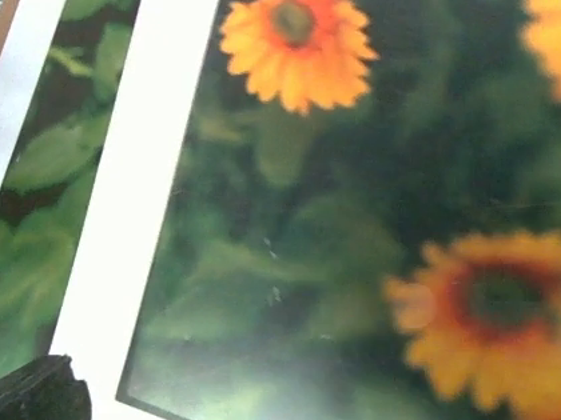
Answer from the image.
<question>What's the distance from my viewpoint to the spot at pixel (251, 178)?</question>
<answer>15.4 cm</answer>
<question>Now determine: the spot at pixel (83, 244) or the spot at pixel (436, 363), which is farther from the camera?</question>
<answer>the spot at pixel (83, 244)</answer>
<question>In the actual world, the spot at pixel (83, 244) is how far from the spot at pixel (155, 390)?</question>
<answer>4.7 cm</answer>
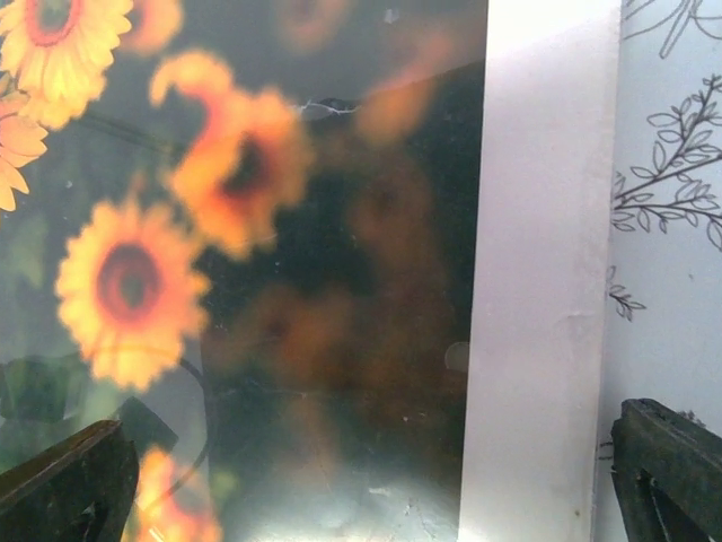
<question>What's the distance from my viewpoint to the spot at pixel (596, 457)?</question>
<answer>9.9 cm</answer>
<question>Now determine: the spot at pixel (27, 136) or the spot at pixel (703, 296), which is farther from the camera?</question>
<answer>the spot at pixel (27, 136)</answer>
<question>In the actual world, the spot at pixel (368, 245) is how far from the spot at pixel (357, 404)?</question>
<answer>3.8 cm</answer>
